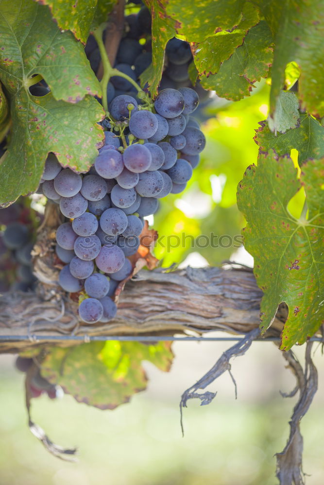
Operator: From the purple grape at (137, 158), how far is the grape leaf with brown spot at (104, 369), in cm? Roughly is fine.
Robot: 18 cm.
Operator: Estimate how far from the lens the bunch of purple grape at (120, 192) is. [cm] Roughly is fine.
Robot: 33 cm.
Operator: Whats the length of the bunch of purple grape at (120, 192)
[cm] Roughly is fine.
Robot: 12 cm.
